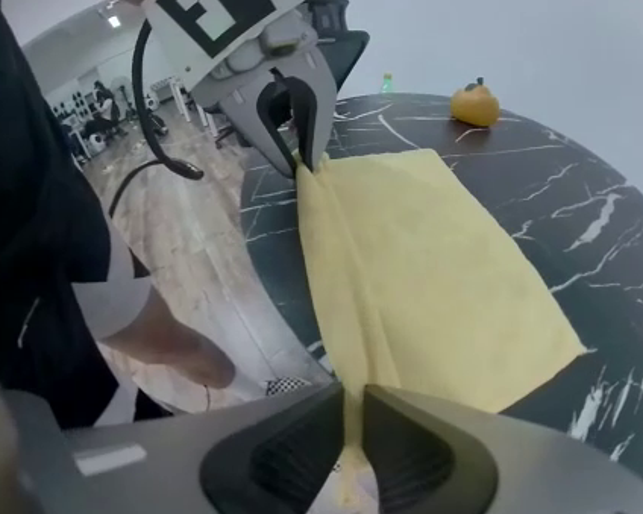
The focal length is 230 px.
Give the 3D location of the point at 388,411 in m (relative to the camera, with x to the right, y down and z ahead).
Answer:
(0.026, 0.065, 0.080)

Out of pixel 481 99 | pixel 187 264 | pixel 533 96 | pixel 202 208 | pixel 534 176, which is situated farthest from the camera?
pixel 202 208

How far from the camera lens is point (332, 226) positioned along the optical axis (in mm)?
173

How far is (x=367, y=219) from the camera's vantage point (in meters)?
0.182

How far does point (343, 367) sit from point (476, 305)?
0.095 meters

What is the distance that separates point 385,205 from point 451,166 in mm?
133

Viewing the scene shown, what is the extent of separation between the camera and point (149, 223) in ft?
5.108

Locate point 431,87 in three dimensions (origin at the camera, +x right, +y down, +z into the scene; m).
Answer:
(0.394, -0.663, 0.705)

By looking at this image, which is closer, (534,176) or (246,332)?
(534,176)

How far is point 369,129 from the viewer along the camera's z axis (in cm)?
33.2

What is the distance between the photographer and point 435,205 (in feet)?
0.609

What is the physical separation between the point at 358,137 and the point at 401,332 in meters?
0.291

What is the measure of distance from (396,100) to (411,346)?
0.547 m

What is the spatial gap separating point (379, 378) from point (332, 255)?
3.32 inches

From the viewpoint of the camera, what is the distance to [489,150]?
274 mm

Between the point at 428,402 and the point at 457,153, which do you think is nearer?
the point at 428,402

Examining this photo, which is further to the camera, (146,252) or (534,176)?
(146,252)

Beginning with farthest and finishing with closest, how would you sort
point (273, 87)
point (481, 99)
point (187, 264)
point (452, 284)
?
1. point (187, 264)
2. point (481, 99)
3. point (273, 87)
4. point (452, 284)

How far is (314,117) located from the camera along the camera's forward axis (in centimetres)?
19.1

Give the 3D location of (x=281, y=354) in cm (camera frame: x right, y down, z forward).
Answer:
(-16.1, 36.9, 83.6)

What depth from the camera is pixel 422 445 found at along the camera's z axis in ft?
0.193

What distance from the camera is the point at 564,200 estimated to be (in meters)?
0.187

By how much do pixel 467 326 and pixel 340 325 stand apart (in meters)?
0.081
